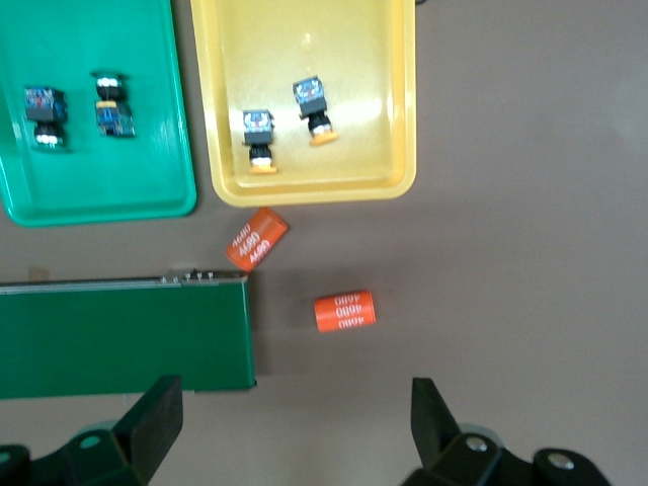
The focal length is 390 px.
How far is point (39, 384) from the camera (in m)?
0.513
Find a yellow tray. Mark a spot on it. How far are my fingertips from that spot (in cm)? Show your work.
Where the fingertips would meet: pixel (300, 387), depth: about 16.4 cm
Yellow tray: pixel (257, 46), depth: about 49.4 cm
Ahead = object depth - fingertip depth = 49.4 - 16.4 = 33.0 cm
Right of the fingertips: about -7.7 cm
Down from the fingertips: about -31.2 cm
Straight-line distance = sqrt(ahead^2 + right^2 + down^2) = sqrt(33.0^2 + (-7.7)^2 + (-31.2)^2) = 46.1 cm
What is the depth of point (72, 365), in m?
0.510
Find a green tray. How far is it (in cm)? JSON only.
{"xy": [75, 338], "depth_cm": 50.3}
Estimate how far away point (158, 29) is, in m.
0.488
